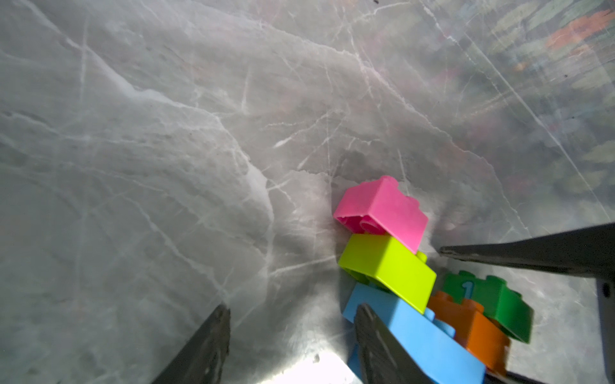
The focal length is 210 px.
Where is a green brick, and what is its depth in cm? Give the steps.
Pixel: (507, 308)
Opposite edges: (484, 314), (505, 280)
Apparent span = √((505 − 484)² + (314 − 280)²) = 40 px
Real span ≈ 2.0 cm
Distance = focal length × real span / apparent span = 210 × 2.0 / 40 = 10.5 cm
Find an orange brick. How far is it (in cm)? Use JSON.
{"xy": [479, 335], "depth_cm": 10.0}
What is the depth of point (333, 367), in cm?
11.0
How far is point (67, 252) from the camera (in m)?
0.08
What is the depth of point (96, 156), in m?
0.09
